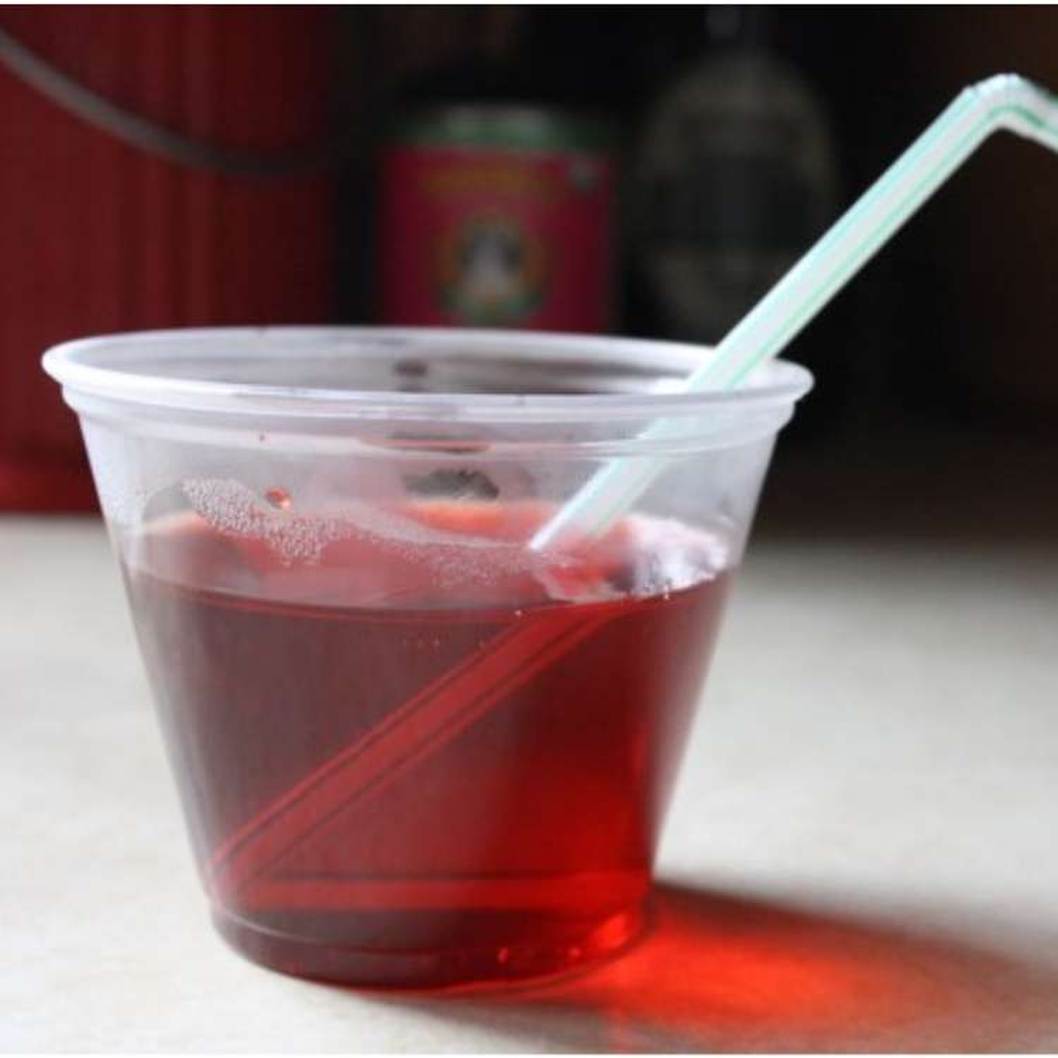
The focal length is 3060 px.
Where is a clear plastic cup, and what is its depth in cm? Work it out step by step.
Pixel: (416, 628)
Edges: (332, 329), (518, 978)
Size in the image = √((518 - 332)² + (978 - 329)²) = 675 px
Real size ≈ 7.8 cm
Distance from the camera = focal length · real size / size in the image = 3060 · 7.8 / 675 = 35.4 cm
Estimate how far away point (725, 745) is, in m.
0.46
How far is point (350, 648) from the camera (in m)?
0.35
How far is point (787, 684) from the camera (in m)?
0.50
